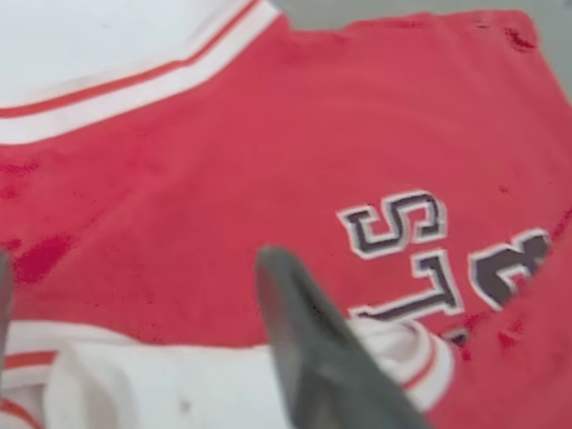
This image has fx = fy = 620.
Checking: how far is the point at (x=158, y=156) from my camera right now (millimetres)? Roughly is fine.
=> around 229 mm
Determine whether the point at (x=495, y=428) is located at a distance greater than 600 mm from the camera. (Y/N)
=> N
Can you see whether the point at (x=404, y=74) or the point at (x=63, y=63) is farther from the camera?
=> the point at (x=404, y=74)
